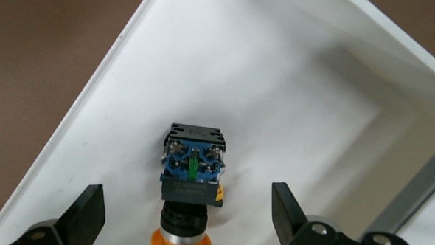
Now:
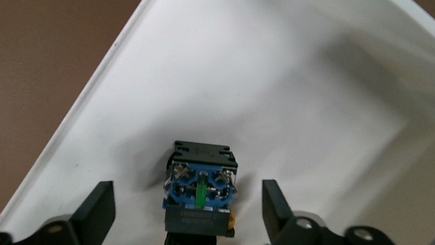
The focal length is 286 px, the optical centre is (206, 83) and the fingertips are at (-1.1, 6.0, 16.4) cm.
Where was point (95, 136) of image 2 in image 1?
[102, 118]
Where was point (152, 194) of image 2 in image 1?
[150, 167]
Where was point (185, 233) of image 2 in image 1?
[179, 202]
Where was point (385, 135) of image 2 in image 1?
[362, 122]
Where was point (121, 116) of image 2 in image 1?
[125, 100]
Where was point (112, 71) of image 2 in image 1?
[117, 60]
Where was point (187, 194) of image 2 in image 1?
[181, 167]
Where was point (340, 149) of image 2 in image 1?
[322, 134]
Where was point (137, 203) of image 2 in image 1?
[137, 175]
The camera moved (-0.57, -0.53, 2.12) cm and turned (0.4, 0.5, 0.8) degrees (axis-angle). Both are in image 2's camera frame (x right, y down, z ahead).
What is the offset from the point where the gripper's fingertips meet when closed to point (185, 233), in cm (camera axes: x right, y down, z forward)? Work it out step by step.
Same point in image 1: (179, 202)
Lens distortion: small
With the camera's turn undone = (179, 202) rotated by (-0.4, -0.5, -0.8) degrees = (178, 205)
Parallax in y = 205 - 233 = -28 px
Pixels from centre = 205 - 83 = 122 px
Depth = (focal length * move down - pixels from centre * move ahead) / parallax = (286 * (-0.53) - 122 * 2.12) / (-28) = (-151.58 - 258.64) / (-28) = -410.22 / (-28) = 14.7 cm
Right of the camera = (x - centre x) * depth / focal length = (185 - 206) * 14.7 / 286 = -1.1 cm
Down from the camera = (y - centre y) * depth / focal length = (233 - 83) * 14.7 / 286 = 7.7 cm
Offset = (right, down, depth) - fingertips = (-1.1, 7.7, 14.7) - (-1.1, 6.0, 16.4) = (0.0, 1.7, -1.7) cm
Between the fingers? maybe
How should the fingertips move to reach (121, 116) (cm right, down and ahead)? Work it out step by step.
Same point in image 1: (125, 100)
Lens distortion: small
With the camera's turn undone = (125, 100) rotated by (-0.4, -0.5, -0.8) degrees = (123, 103)
Parallax in y = 103 - 116 = -13 px
Pixels from centre = 103 - 83 = 20 px
Depth = (focal length * move down - pixels from centre * move ahead) / parallax = (286 * (-0.53) - 20 * 2.12) / (-13) = (-151.58 - 42.4) / (-13) = -193.98 / (-13) = 14.9 cm
Right of the camera = (x - centre x) * depth / focal length = (121 - 206) * 14.9 / 286 = -4.4 cm
Down from the camera = (y - centre y) * depth / focal length = (116 - 83) * 14.9 / 286 = 1.7 cm
Offset = (right, down, depth) - fingertips = (-4.4, 1.7, 14.9) - (-1.1, 6.0, 16.4) = (-3.3, -4.3, -1.5) cm
Between the fingers? no
